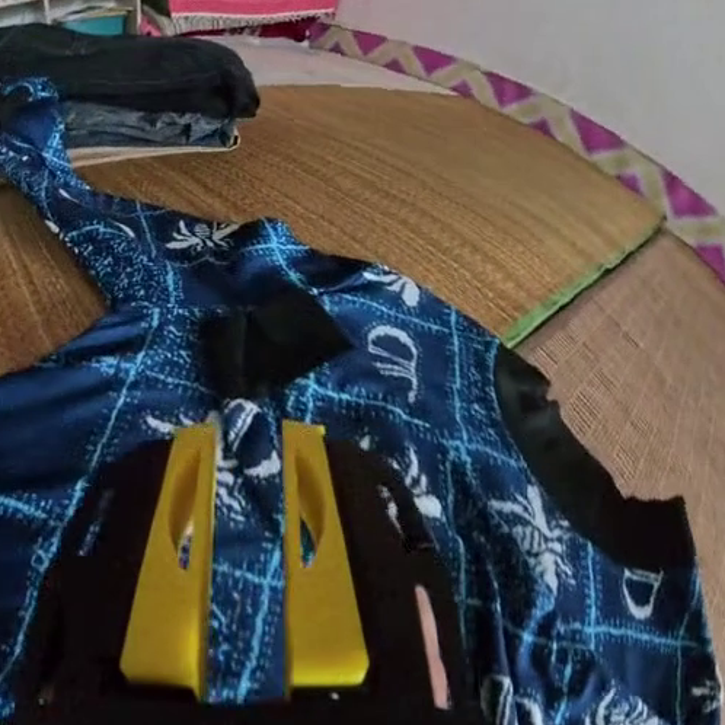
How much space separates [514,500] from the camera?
30.0 centimetres

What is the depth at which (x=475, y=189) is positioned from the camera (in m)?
0.779

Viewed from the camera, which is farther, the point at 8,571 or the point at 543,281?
the point at 543,281

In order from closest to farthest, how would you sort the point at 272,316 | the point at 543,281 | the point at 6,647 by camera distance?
the point at 6,647
the point at 272,316
the point at 543,281

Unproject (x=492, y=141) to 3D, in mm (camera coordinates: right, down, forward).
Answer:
(430, -679, 1193)

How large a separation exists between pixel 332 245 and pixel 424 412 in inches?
9.60

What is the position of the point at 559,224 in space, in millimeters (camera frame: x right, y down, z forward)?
(415, -286, 807)

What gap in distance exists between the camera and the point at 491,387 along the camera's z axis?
37.0 cm

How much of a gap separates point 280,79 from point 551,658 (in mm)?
1564

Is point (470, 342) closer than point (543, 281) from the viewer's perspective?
Yes

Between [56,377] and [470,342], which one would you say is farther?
[470,342]

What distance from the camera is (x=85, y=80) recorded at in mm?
445

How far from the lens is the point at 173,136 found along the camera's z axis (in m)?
0.566

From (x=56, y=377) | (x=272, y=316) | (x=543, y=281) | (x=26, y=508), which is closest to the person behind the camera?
(x=26, y=508)

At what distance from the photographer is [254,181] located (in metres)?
0.559

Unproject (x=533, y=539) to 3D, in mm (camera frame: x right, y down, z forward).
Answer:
(136, 125, 284)

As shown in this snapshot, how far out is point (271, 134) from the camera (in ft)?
2.415

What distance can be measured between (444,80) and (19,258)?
2215 millimetres

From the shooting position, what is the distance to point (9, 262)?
12.75 inches

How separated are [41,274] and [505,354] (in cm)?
47.0

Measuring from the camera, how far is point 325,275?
395 millimetres

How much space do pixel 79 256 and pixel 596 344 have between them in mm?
624

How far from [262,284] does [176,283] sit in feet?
0.259
